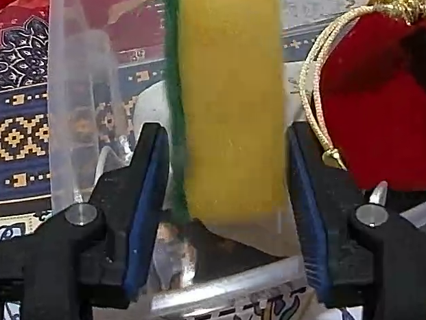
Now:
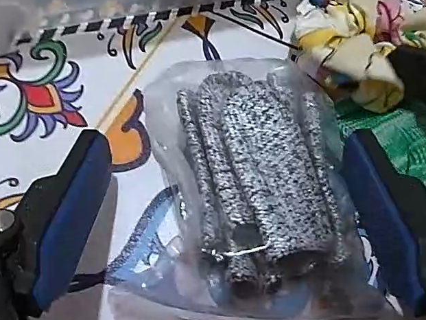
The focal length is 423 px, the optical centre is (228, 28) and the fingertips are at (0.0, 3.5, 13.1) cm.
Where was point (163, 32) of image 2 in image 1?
[302, 308]
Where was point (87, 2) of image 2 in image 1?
[216, 282]
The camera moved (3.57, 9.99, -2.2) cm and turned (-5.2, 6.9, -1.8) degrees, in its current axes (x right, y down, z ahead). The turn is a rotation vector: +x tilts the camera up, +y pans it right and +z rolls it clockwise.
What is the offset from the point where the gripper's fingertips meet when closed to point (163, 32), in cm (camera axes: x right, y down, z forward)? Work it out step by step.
Match in image 1: (302, 308)
Lens distortion: too large to triangulate
Depth by eye ≈ 17.7 cm
Right of the camera = (x - centre x) × depth / focal length = (163 - 228) × 17.7 / 423 = -2.7 cm
Down from the camera = (y - centre y) × depth / focal length = (32 - 28) × 17.7 / 423 = 0.2 cm
Offset = (right, down, depth) - fingertips = (-2.7, 0.2, 17.7) - (0.0, 3.5, 13.1) = (-2.7, -3.3, 4.6) cm
Between the fingers? no
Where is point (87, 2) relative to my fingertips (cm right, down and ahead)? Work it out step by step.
Match in image 1: (216, 282)
Lens distortion: too large to triangulate
Depth by eye ≈ 16.1 cm
Right of the camera ≈ -5.6 cm
Down from the camera ≈ -1.0 cm
Offset = (right, down, depth) - fingertips = (-5.6, -1.0, 16.1) - (0.0, 3.5, 13.1) = (-5.6, -4.5, 3.0) cm
Between the fingers? no
